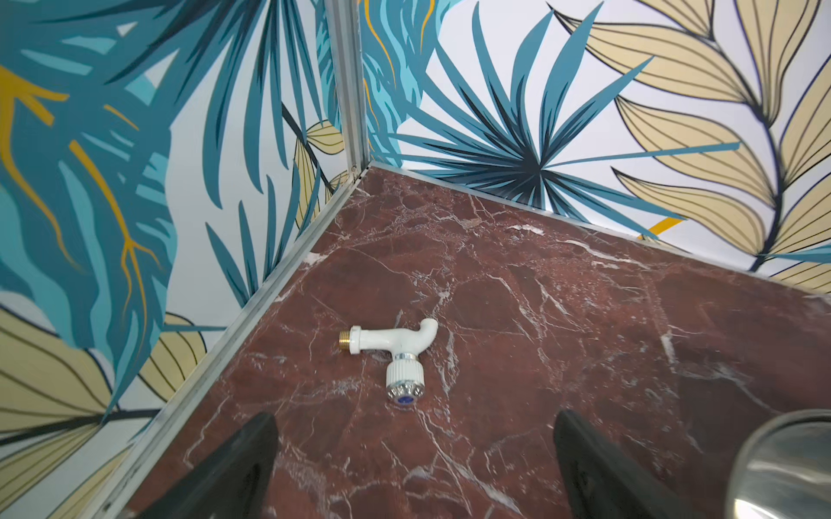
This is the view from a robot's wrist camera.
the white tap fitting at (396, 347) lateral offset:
left by 2 cm
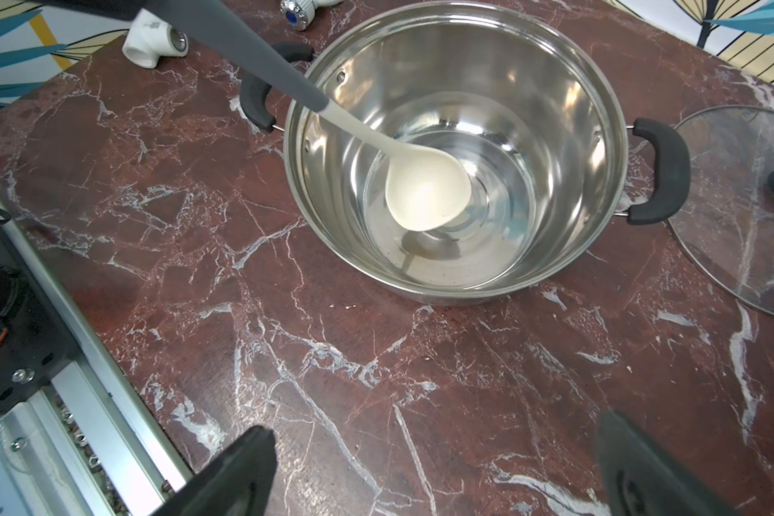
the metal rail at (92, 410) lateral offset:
left by 30 cm
